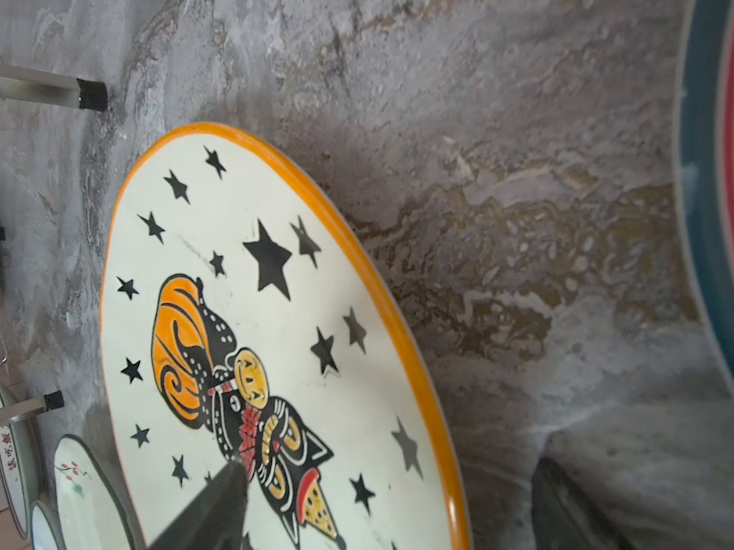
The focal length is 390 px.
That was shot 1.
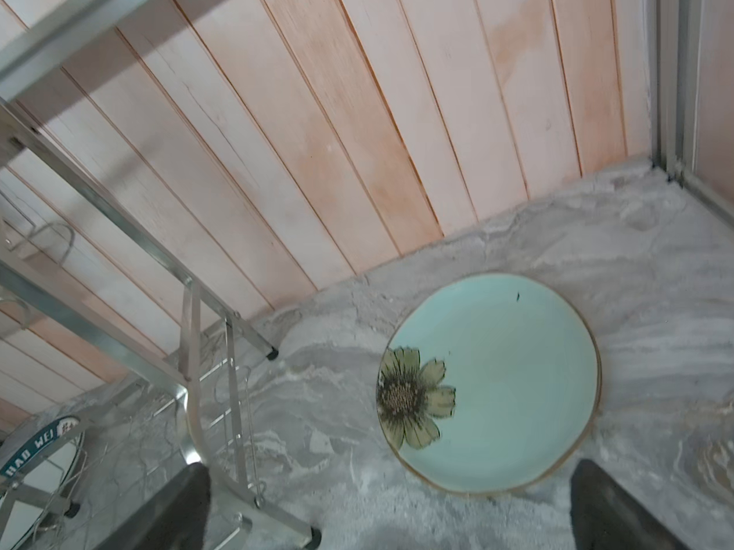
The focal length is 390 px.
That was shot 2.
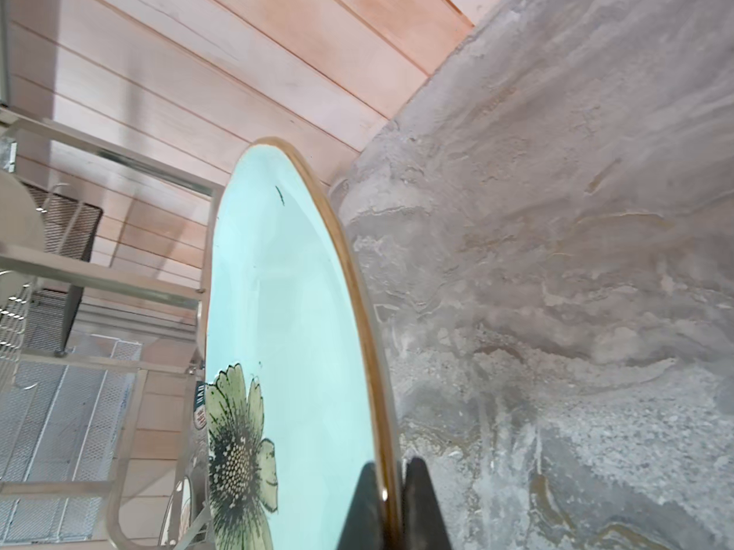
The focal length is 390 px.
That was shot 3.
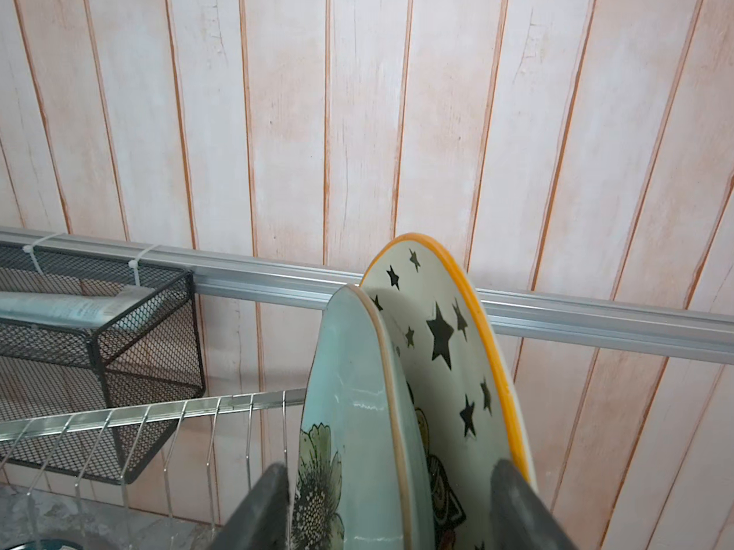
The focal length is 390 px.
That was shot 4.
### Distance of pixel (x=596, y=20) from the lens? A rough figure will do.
Roughly 29 centimeters.

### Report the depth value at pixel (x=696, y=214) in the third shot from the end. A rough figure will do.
Roughly 35 centimeters.

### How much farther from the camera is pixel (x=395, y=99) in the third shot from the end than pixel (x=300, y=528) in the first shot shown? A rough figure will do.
28 centimeters.

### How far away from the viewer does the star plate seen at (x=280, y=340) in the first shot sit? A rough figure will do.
Roughly 13 centimeters.

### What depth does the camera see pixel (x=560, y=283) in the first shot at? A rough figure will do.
Roughly 9 centimeters.

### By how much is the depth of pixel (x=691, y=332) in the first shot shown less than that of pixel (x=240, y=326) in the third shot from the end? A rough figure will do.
42 centimeters.

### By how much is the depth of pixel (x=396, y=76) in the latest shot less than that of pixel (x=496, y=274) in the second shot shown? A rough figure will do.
7 centimeters.

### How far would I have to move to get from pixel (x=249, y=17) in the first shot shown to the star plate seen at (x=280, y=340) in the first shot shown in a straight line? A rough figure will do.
Roughly 11 centimeters.

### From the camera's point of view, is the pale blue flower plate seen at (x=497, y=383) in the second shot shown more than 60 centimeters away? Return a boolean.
False

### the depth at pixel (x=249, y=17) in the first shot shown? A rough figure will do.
Roughly 15 centimeters.

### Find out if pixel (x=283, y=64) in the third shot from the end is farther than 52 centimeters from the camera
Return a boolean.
False

